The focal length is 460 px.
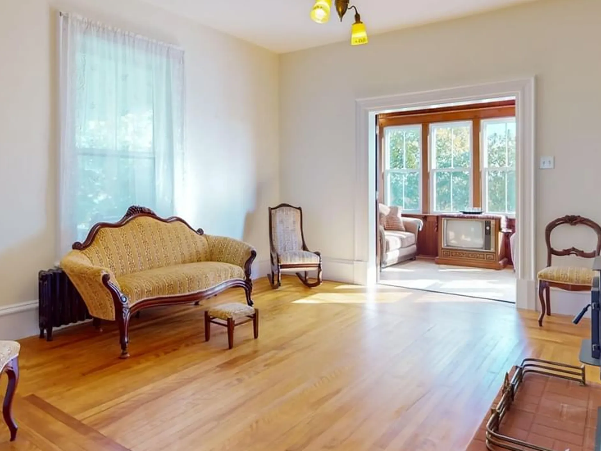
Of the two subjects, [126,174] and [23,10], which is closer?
[23,10]

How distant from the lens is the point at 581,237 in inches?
175

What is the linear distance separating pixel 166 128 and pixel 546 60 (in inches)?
149

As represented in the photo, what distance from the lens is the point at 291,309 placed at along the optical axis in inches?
182

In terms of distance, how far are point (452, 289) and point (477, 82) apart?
7.85 feet

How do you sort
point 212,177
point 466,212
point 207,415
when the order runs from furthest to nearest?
point 466,212
point 212,177
point 207,415

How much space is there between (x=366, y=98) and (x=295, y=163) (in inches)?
51.6

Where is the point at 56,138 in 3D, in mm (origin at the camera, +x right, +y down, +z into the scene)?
(-2046, -740, 3677)

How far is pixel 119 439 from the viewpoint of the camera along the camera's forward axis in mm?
2271

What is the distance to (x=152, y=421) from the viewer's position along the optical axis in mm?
2452

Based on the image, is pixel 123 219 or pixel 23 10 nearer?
pixel 23 10

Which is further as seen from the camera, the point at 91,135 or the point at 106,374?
the point at 91,135

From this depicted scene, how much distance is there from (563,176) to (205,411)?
12.6 ft

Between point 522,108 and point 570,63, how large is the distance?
21.7 inches

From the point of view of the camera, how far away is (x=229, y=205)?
218 inches

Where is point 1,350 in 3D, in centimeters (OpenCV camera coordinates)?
(-139, 57, 212)

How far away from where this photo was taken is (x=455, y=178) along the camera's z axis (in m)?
7.72

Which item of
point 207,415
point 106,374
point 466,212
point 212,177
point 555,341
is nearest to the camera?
point 207,415

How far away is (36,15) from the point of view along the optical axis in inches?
136

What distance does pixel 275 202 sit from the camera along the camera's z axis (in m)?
6.29

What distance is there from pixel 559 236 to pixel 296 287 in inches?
112

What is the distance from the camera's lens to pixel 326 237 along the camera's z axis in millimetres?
5993

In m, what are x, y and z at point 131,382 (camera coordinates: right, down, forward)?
(-1.07, 0.97, 2.92)
